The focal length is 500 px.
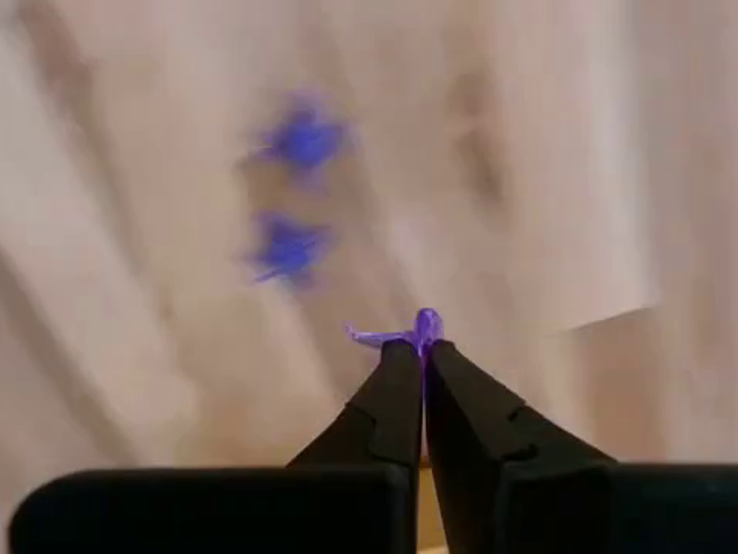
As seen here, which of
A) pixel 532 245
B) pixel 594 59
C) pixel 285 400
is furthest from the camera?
pixel 285 400

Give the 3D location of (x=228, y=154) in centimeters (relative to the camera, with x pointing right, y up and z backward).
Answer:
(-4.7, 4.1, -16.7)

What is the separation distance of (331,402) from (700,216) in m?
0.157

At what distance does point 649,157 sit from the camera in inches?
6.71

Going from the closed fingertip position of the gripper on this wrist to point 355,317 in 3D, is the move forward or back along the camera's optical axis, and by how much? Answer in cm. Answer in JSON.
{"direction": "forward", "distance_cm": 8.1}

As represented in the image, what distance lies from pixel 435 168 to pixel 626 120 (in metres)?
0.066

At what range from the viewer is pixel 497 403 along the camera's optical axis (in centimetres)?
7.4

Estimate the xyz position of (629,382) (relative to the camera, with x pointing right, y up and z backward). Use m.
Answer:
(0.109, -0.044, -0.205)

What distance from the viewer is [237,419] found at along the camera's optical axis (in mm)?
206

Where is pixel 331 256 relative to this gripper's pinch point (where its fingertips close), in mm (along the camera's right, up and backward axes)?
(-26, 26, -72)

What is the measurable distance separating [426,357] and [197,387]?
5.25 inches

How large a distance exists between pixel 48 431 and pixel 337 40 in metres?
0.191

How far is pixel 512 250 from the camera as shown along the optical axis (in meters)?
0.182

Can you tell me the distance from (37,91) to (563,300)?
0.195 meters

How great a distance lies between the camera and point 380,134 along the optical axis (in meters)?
0.166

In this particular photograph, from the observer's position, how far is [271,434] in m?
0.209

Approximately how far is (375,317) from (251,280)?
0.159 ft

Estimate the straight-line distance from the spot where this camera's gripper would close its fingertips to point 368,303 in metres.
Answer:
0.081

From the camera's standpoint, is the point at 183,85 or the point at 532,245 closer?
the point at 183,85

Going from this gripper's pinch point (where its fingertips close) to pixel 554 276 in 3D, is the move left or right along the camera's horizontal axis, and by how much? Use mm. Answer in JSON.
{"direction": "right", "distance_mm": 57}

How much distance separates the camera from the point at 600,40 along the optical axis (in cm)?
15.6

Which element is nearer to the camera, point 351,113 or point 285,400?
point 351,113

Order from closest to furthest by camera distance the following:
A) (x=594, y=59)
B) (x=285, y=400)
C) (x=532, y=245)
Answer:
(x=594, y=59) → (x=532, y=245) → (x=285, y=400)

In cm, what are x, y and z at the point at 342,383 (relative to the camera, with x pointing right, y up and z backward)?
(-1.1, -4.3, -20.1)

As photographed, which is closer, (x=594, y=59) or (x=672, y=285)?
(x=594, y=59)

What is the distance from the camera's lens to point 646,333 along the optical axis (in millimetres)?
196

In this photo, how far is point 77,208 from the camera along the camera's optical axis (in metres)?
0.172
